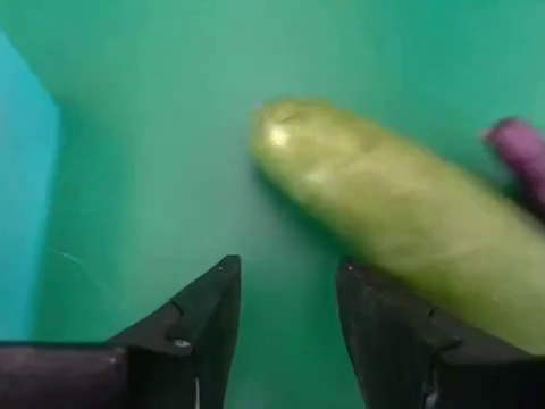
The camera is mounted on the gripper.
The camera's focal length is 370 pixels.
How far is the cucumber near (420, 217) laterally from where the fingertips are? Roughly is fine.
Right 0.03 m

